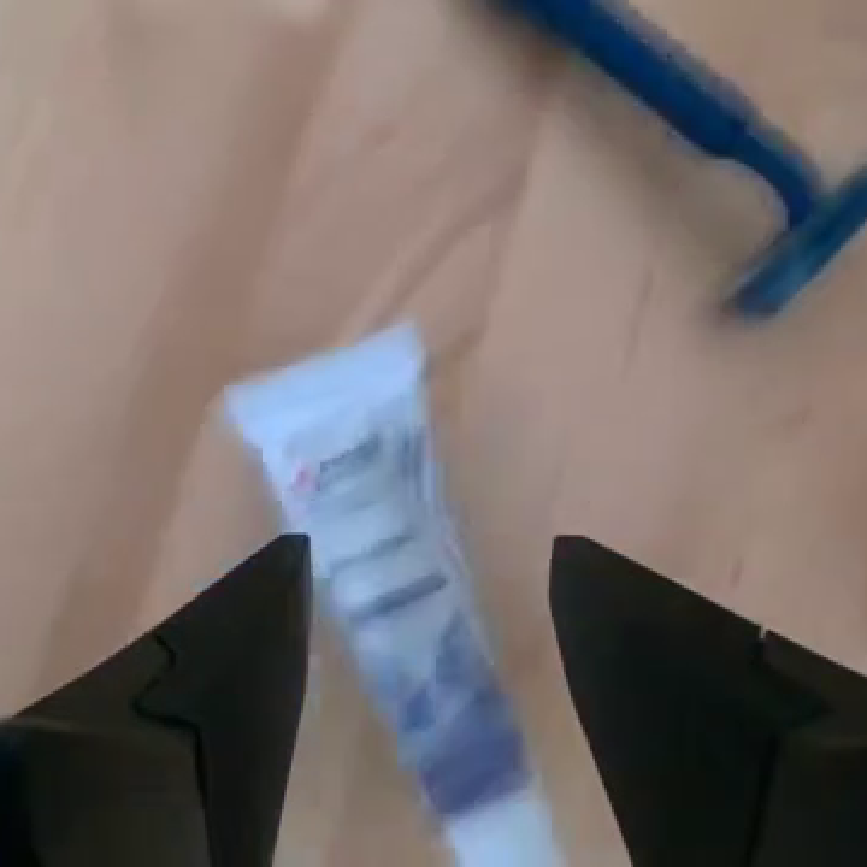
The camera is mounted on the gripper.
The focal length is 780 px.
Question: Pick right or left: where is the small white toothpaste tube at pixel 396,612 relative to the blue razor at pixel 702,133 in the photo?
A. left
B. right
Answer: A.

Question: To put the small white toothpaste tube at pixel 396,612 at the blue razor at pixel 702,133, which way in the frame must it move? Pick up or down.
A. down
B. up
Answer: B.

